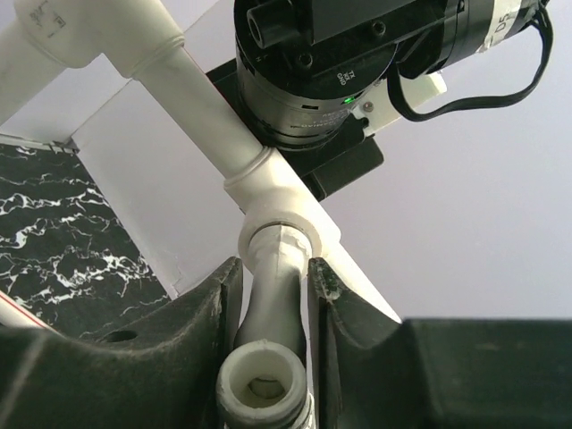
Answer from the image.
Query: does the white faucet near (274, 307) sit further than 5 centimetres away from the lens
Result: yes
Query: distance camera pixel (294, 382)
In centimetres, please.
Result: about 8.9 centimetres
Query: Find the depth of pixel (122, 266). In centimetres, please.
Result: about 68.7 centimetres
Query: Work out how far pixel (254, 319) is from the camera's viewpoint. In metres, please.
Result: about 0.118 metres
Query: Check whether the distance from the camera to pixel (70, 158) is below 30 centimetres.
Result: no
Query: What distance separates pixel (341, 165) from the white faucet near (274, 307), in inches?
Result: about 5.8 inches
